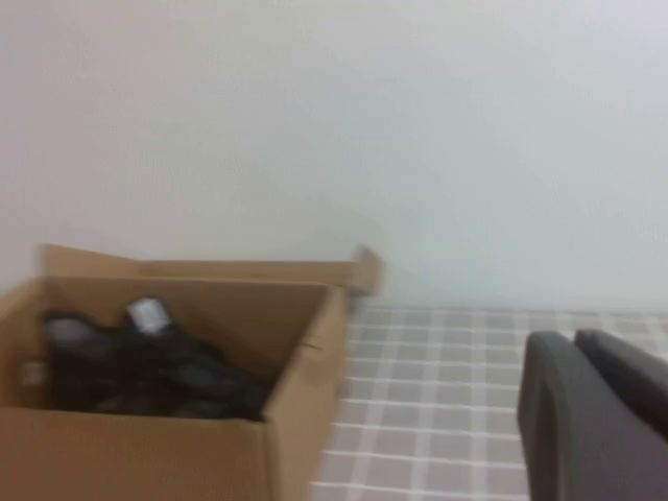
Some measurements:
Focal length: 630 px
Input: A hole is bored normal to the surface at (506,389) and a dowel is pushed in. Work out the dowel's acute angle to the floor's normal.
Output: 0 deg
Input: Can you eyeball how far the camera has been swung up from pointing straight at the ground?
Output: 68 deg
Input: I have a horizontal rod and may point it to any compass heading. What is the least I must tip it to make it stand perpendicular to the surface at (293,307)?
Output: 1 deg
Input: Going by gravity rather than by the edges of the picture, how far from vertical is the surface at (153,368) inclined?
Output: 26 deg
